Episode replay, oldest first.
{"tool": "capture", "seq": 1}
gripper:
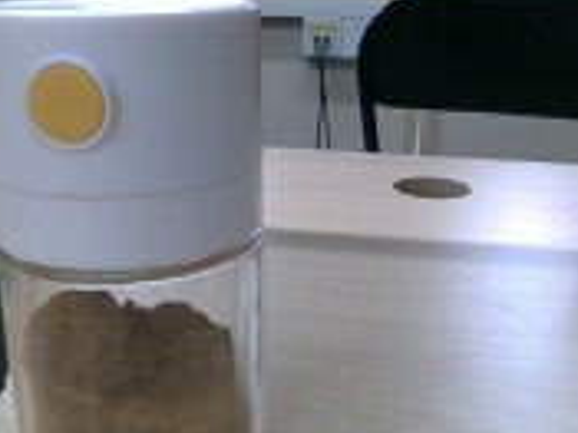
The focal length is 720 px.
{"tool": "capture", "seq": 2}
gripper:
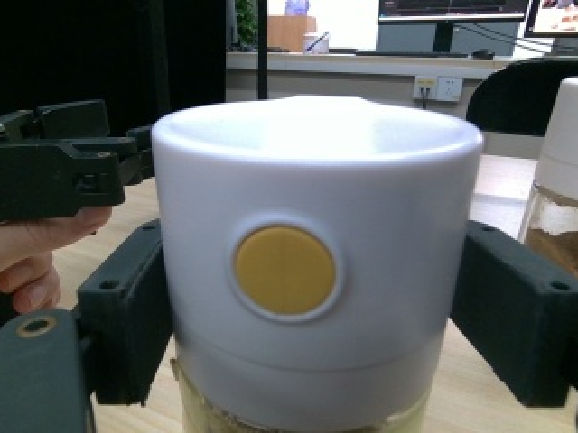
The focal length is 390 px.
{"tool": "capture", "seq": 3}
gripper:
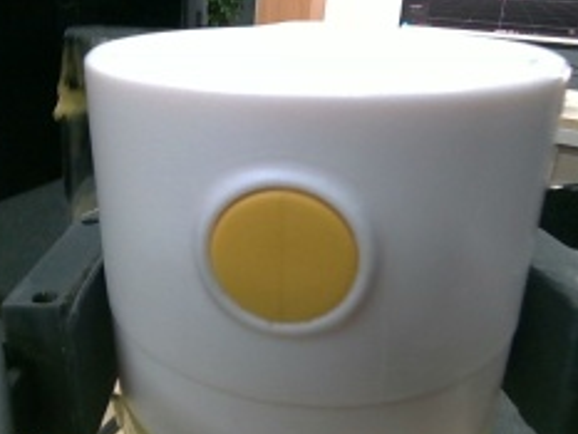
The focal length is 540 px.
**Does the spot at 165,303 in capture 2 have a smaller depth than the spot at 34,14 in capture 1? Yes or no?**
yes

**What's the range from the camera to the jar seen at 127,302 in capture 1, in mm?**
about 141 millimetres

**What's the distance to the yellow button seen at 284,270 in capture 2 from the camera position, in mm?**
about 59 millimetres

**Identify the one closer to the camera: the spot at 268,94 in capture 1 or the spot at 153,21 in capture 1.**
the spot at 153,21 in capture 1

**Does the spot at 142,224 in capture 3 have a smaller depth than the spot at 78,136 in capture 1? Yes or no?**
yes

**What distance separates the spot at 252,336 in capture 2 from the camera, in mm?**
about 66 millimetres

